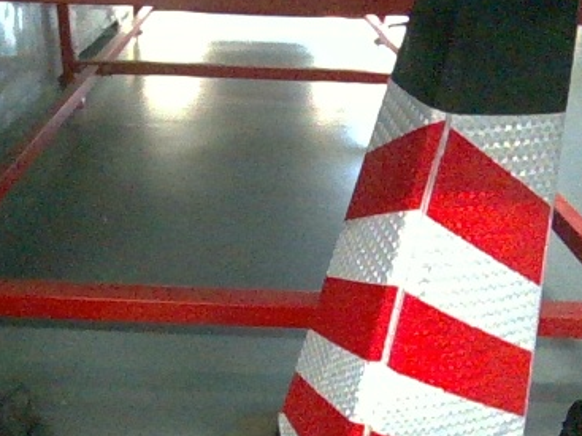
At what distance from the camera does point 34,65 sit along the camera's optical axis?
179.7cm

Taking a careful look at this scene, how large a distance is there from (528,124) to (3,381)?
0.78 m

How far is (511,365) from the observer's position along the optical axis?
21.50 inches

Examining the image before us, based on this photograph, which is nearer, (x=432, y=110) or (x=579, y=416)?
(x=579, y=416)

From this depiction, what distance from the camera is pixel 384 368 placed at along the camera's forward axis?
0.52m

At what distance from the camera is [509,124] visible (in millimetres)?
469

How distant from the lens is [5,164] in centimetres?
128.1

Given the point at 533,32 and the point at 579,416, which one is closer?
the point at 579,416

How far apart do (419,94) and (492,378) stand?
9.66 inches

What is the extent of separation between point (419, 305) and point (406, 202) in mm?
81

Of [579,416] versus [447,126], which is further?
[447,126]

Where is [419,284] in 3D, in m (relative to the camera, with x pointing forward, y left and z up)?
(0.495, -0.097, -0.052)

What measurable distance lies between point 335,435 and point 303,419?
88mm

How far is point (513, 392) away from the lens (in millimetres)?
557

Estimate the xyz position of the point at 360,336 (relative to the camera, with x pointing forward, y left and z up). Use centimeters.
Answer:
(53.8, -5.8, -10.1)

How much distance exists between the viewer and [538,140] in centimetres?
47.9

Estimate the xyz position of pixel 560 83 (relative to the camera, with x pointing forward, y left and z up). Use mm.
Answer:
(471, -186, 92)

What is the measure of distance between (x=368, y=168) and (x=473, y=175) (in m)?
0.10

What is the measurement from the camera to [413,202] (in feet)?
1.58

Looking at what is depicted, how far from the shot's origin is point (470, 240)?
491 mm

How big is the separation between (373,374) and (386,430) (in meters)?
0.05
